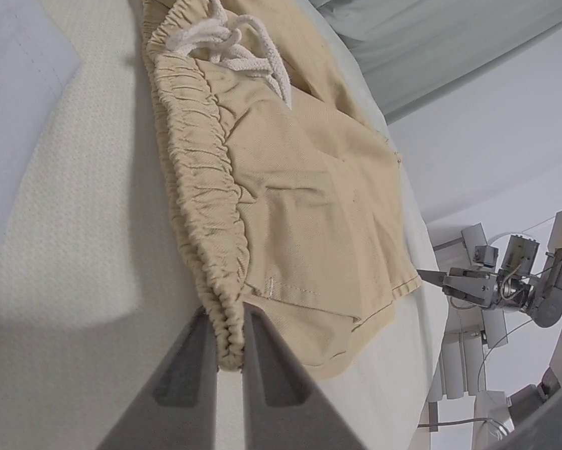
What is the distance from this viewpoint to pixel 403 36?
127.4 cm

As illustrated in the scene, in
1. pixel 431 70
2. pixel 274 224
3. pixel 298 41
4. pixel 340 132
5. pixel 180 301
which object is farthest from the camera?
pixel 431 70

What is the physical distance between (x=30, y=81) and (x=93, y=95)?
0.103 feet

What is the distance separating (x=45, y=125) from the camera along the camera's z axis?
62 millimetres

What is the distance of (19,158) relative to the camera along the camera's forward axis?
1.90 inches

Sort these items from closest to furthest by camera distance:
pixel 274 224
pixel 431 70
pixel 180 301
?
1. pixel 180 301
2. pixel 274 224
3. pixel 431 70

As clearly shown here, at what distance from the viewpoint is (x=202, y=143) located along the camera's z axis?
0.324 ft

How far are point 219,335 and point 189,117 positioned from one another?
0.274 feet

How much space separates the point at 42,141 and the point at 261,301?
3.94 inches

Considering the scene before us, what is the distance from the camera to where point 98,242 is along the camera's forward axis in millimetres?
73

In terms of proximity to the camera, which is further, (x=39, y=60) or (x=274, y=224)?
(x=274, y=224)

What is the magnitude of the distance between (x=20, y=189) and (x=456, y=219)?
2.77m

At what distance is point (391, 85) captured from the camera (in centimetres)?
169.4

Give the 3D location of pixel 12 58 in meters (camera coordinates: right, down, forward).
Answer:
(-0.076, -0.046, 0.039)

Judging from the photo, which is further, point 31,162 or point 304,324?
point 304,324

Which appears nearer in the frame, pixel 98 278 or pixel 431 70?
pixel 98 278

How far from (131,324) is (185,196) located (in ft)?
0.16

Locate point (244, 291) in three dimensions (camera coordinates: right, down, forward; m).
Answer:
(-0.013, 0.025, 0.098)

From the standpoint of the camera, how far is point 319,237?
135 mm

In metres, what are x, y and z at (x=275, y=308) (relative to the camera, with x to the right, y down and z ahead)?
(-0.001, 0.034, 0.107)

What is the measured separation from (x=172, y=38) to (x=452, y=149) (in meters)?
2.29

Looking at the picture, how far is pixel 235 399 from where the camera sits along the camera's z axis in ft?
0.33

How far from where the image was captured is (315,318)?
12.1 centimetres
